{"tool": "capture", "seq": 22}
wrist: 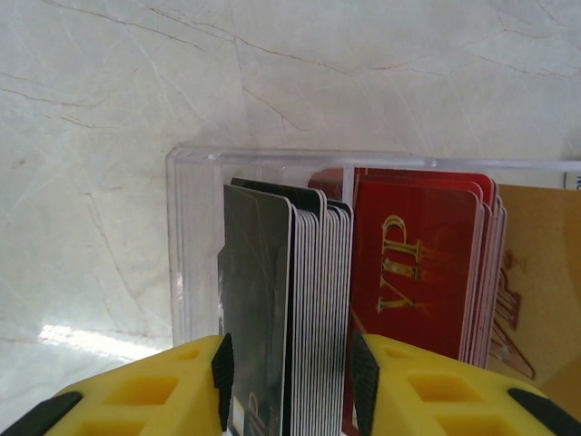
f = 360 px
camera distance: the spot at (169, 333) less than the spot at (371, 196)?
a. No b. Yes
a
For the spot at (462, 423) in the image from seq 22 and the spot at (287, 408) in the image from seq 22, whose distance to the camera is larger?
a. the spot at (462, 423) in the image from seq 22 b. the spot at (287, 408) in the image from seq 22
b
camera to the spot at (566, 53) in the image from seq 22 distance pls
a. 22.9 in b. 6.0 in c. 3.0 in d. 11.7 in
b
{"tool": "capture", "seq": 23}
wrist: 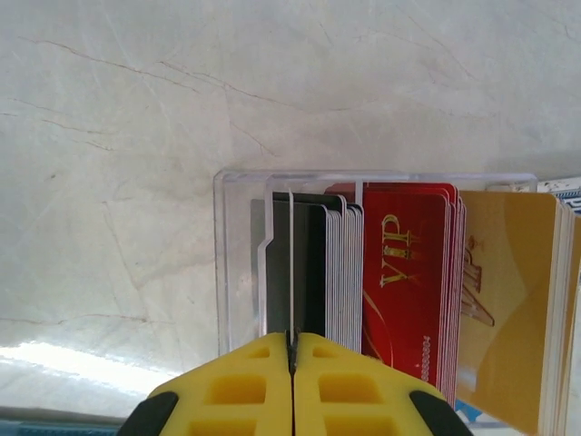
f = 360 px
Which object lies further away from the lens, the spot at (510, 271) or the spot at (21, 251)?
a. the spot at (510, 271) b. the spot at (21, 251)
b
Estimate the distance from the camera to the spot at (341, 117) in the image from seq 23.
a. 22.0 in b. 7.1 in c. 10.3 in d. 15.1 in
b
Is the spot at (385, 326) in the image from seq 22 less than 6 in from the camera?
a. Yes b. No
a
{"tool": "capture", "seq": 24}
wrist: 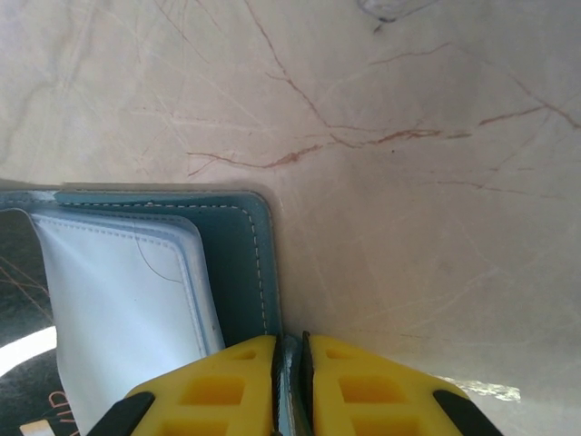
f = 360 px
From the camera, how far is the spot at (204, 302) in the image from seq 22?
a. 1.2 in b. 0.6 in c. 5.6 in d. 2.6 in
c
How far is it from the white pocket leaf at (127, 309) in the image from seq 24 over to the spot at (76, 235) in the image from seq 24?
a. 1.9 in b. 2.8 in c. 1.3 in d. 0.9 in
d
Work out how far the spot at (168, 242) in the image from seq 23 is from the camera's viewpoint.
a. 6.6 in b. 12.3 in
a
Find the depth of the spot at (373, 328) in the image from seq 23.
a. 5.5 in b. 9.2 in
a
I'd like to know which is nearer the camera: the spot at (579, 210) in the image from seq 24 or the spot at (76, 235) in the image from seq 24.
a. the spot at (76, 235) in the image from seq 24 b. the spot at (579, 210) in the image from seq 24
b
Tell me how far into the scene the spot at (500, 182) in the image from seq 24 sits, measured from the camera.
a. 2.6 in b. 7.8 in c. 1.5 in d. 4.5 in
a
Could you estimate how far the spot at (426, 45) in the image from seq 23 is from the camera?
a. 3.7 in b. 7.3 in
b
